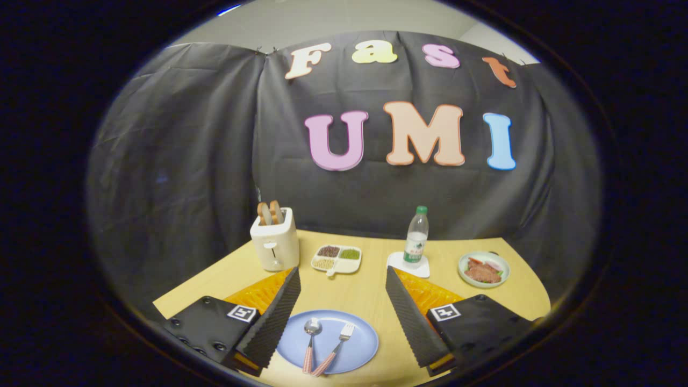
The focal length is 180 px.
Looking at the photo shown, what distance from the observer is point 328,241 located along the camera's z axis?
691mm

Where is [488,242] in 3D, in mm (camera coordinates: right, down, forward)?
(621, 212, 575)

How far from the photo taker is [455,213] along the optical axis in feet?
2.139

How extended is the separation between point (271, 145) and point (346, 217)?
570 millimetres

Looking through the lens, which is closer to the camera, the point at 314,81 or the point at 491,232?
the point at 491,232

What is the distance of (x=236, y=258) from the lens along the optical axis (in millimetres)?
514

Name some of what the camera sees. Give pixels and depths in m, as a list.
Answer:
- worktop (365,293): 0.401 m
- white coaster (400,264): 0.518 m

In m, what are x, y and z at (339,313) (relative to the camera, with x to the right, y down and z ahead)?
(-0.018, 0.281, 0.308)

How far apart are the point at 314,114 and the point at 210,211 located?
737 millimetres

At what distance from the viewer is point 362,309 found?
34.2 centimetres

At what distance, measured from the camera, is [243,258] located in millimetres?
523

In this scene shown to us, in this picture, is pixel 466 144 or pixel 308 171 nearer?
pixel 466 144

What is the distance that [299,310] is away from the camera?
12.99 inches

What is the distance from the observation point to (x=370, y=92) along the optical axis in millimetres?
627

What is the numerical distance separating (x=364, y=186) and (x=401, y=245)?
32.0 centimetres

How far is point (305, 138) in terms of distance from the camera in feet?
2.491

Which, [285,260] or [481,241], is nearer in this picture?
[285,260]

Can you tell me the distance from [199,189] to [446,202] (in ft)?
3.645
